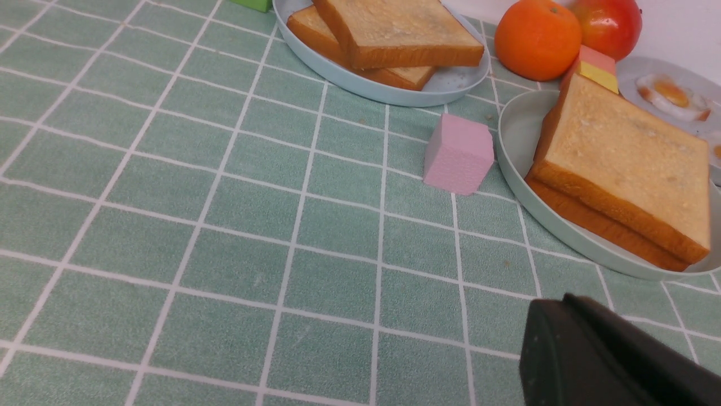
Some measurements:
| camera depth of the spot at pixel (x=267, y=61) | 39.6 centimetres |
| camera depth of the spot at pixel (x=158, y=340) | 22.3 centimetres |
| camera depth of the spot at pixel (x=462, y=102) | 42.1 centimetres |
